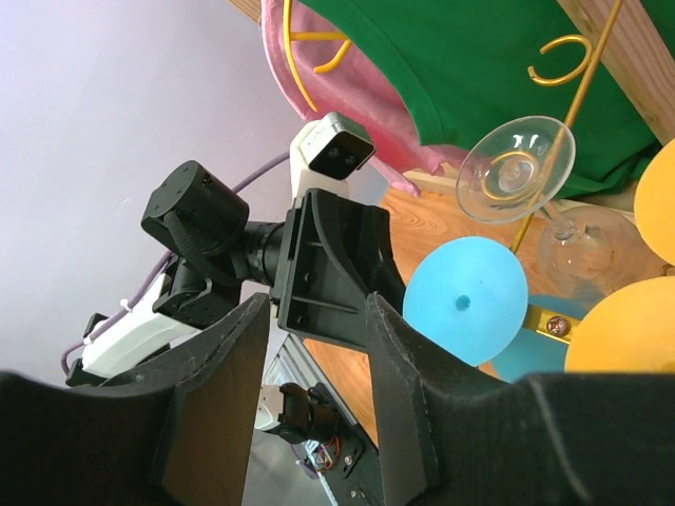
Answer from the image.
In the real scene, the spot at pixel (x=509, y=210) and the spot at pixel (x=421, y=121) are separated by 19.3 centimetres, point to point.
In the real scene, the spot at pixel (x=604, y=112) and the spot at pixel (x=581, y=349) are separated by 35.1 centimetres, point to point.
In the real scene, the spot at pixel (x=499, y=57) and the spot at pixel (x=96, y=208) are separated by 73.5 centimetres, point to point.
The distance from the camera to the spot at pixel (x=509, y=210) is 22.3 centimetres.
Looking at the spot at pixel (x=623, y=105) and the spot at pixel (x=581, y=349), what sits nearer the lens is the spot at pixel (x=581, y=349).
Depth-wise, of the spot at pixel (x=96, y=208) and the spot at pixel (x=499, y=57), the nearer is the spot at pixel (x=499, y=57).
